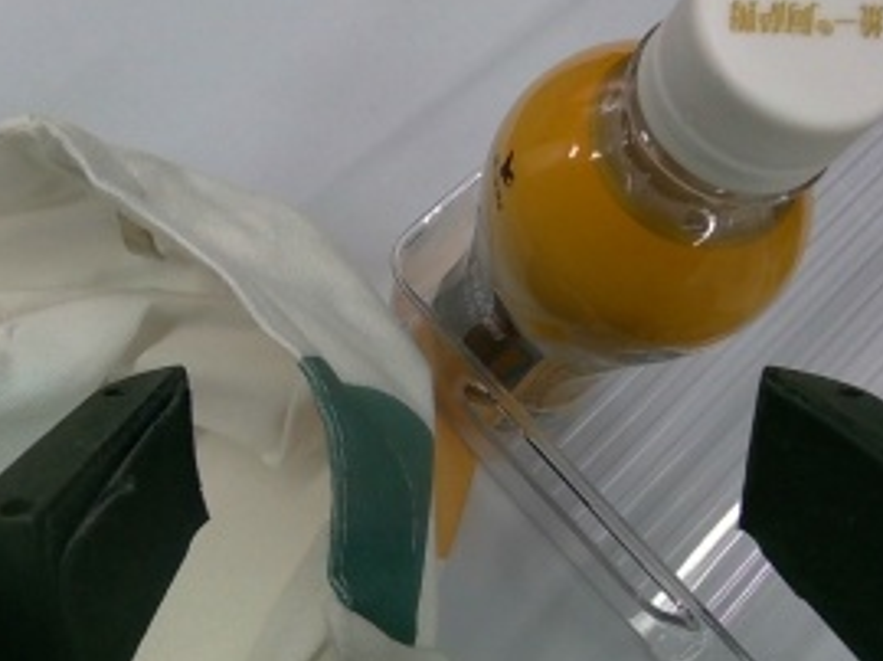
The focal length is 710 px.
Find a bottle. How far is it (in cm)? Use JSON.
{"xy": [665, 145], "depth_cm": 9.6}
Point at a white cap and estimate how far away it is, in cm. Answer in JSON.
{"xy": [776, 60], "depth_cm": 8.5}
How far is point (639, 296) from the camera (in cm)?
11.6
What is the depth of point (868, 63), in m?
0.086
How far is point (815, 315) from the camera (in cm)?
26.6
